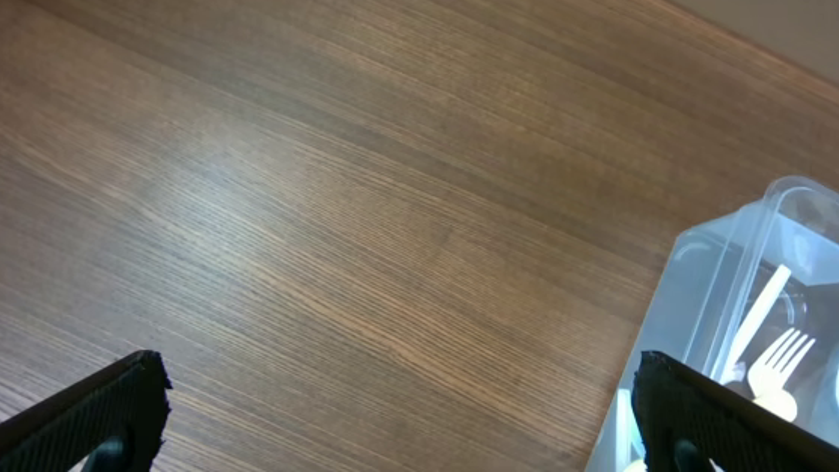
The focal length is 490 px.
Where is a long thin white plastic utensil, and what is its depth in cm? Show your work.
Location: (765, 300)
Edge pixels: (724, 367), (786, 267)
Apparent size = √((786 − 724)² + (367 − 267)²) = 118 px
Real size ≈ 8.9 cm
Depth = focal length × real size / apparent size = 490 × 8.9 / 118 = 37.0 cm
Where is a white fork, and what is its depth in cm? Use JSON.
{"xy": [771, 368], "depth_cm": 34.8}
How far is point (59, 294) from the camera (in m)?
0.319
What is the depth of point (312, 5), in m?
0.391
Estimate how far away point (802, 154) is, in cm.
39.9
